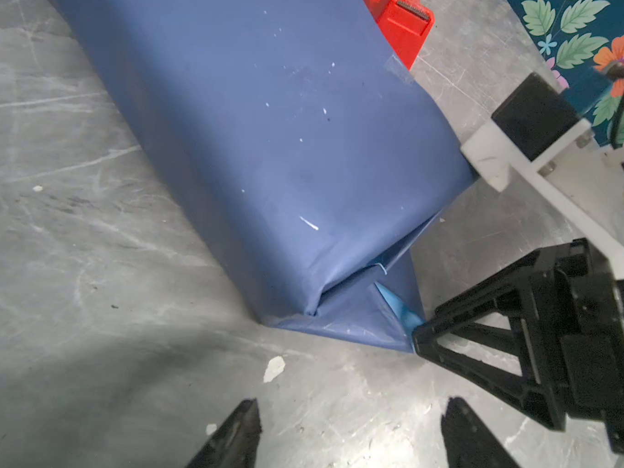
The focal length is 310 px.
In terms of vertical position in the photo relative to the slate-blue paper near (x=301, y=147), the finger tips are further down.
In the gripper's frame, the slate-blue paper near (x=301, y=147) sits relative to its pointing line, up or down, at 6.3 cm up.
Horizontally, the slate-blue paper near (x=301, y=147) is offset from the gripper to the left.
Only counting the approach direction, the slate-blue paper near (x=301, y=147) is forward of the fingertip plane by 6.6 cm.
